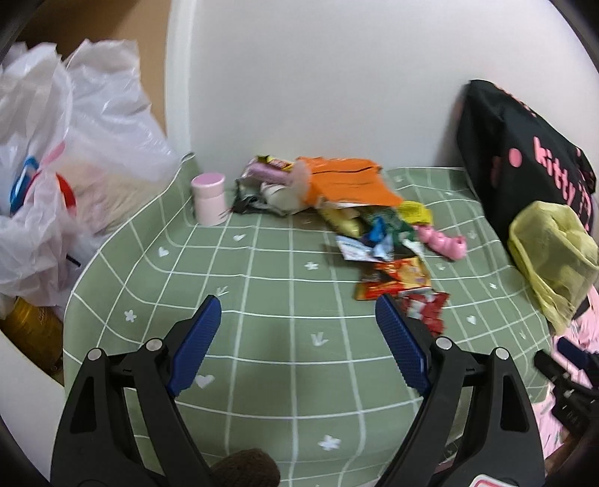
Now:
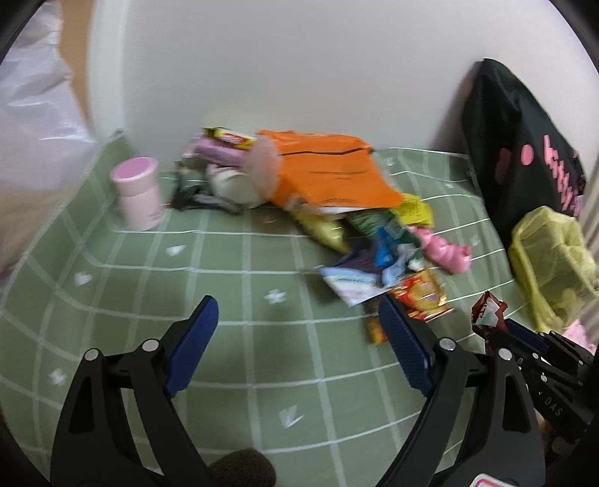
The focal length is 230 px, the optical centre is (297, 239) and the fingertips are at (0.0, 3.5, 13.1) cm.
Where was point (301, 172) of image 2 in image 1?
[326, 184]
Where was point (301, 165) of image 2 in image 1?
[326, 179]
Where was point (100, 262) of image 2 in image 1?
[177, 244]
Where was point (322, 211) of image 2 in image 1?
[338, 205]
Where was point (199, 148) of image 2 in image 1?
[253, 171]
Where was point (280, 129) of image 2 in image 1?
[313, 156]
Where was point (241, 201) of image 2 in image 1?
[285, 208]
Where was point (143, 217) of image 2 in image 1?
[214, 216]
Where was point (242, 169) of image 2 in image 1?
[286, 184]
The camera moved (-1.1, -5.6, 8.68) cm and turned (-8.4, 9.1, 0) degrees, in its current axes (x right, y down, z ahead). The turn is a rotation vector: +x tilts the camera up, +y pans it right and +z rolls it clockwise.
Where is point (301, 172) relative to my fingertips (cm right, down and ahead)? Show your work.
Match in image 1: (326, 184)
Lens distortion: small
With the camera's turn undone = (326, 184) rotated by (8.4, -9.1, 0) degrees = (290, 147)
Parallax in y = 147 - 172 = -25 px
Pixels from centre = 147 - 239 = -92 px
Depth = (focal length * move down - pixels from centre * move ahead) / parallax = (230 * (-5.6) - (-92) * 8.68) / (-25) = (-1288 - (-798.56)) / (-25) = -489.44 / (-25) = 19.6 cm
Right of the camera = (x - centre x) * depth / focal length = (301 - 297) * 19.6 / 230 = 0.3 cm
Down from the camera = (y - centre y) * depth / focal length = (172 - 239) * 19.6 / 230 = -5.7 cm
From the fingertips = (right, down, depth) - fingertips = (0.3, -5.7, 19.6) - (0.0, 3.5, 13.1) = (0.3, -9.2, 6.5) cm
Between the fingers? no
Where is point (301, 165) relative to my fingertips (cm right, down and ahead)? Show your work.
Match in image 1: (326, 179)
Lens distortion: small
With the camera's turn undone = (326, 179) rotated by (8.4, -9.1, 0) degrees = (290, 142)
Parallax in y = 142 - 165 = -23 px
Pixels from centre = 142 - 239 = -97 px
Depth = (focal length * move down - pixels from centre * move ahead) / parallax = (230 * (-5.6) - (-97) * 8.68) / (-23) = (-1288 - (-841.96)) / (-23) = -446.04 / (-23) = 19.4 cm
Right of the camera: about 0.3 cm
Down from the camera: about -6.5 cm
From the fingertips = (right, down, depth) - fingertips = (0.3, -6.5, 19.4) - (0.0, 3.5, 13.1) = (0.3, -10.0, 6.3) cm
Between the fingers? no
